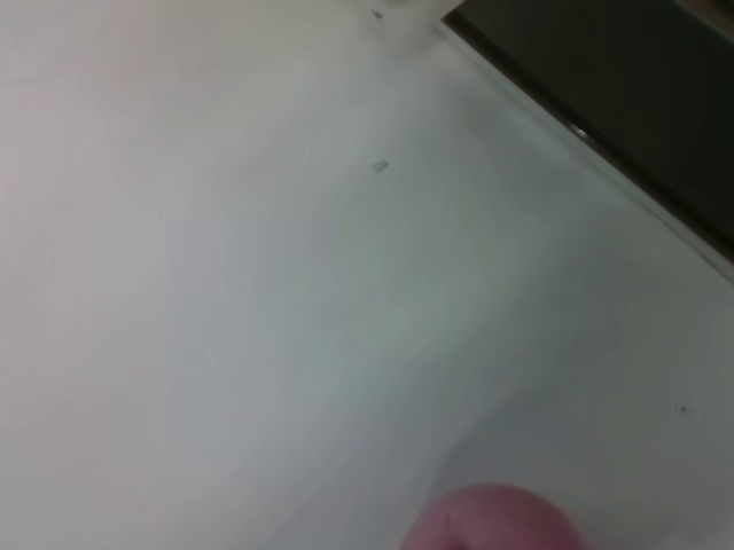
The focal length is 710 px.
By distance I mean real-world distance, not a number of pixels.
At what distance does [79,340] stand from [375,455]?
0.369 ft

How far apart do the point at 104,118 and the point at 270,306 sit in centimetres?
9.6

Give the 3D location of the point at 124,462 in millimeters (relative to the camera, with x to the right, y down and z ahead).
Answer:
(-77, 67, 246)

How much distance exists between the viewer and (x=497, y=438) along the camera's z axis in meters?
0.23

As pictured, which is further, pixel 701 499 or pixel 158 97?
pixel 158 97

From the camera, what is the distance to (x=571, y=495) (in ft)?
0.72

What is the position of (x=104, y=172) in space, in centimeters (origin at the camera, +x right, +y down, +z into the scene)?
(-8.9, -3.5, 26.3)

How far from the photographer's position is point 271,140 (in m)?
0.26

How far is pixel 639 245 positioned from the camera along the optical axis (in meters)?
0.23

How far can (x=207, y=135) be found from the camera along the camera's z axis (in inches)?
10.24

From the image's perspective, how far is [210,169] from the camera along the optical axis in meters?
0.26

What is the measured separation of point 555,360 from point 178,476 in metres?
0.13

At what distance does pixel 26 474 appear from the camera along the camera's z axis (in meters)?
0.25

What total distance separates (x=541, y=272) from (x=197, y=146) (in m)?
0.13

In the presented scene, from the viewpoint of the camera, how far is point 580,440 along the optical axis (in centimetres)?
22.4

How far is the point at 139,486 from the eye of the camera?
0.801 ft

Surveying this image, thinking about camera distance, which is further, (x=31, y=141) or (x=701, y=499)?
(x=31, y=141)

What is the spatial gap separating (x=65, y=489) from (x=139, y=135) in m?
0.13

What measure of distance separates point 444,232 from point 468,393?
0.179 ft

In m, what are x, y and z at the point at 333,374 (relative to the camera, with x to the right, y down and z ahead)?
(-0.005, 0.036, 0.240)
